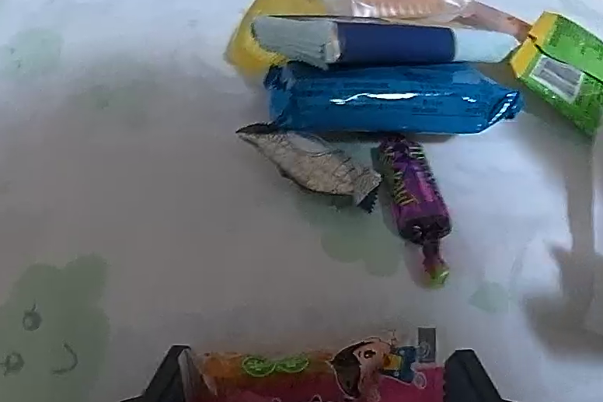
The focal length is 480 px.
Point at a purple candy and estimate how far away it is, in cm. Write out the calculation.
Location: (415, 190)
Endpoints: (391, 219), (443, 198)
Size in the image = √((443 − 391)² + (219 − 198)²) = 56 px
Actual size ≈ 1.9 cm
Distance = focal length × actual size ÷ size in the image = 480 × 1.9 ÷ 56 = 16.3 cm
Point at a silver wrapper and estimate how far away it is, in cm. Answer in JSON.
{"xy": [311, 168], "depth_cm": 15.8}
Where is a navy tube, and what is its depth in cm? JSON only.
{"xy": [380, 43], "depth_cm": 16.3}
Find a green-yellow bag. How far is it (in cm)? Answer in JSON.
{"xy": [573, 71], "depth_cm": 20.5}
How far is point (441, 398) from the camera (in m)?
0.114
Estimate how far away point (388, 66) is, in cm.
17.3
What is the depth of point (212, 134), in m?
0.185
